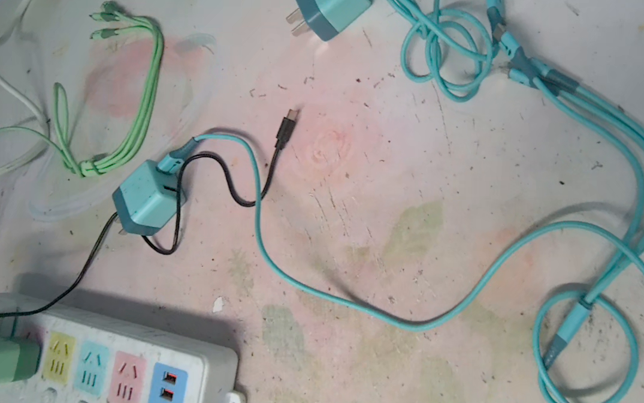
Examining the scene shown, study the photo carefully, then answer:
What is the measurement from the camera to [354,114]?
296mm

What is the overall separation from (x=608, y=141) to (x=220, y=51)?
0.323 meters

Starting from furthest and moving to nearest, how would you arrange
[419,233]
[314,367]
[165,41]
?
[165,41] → [314,367] → [419,233]

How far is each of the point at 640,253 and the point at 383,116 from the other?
178 millimetres

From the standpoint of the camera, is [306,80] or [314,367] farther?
[306,80]

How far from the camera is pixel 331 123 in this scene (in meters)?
0.307

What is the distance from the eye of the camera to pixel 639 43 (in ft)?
0.630

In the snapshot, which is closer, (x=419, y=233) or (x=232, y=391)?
(x=419, y=233)

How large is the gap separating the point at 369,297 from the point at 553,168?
13.7cm

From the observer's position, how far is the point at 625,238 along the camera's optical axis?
0.586ft

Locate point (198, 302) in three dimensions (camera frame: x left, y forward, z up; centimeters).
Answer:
(9.1, 35.1, -7.5)

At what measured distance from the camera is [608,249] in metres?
0.185

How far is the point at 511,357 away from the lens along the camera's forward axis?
20.5 cm

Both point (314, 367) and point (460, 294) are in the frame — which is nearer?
point (460, 294)

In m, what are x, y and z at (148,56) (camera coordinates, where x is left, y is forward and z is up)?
(0.157, 0.449, 0.130)

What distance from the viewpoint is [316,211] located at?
0.300 meters

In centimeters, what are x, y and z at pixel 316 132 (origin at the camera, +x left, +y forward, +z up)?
(0.0, 31.3, 4.7)

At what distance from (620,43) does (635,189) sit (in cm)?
8.0

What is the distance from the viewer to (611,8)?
8.03 inches

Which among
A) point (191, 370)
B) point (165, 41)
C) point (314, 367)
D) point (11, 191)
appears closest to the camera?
point (314, 367)

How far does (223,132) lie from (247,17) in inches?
3.80

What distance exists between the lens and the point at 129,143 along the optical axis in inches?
16.96

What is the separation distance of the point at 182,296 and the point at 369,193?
0.181 meters
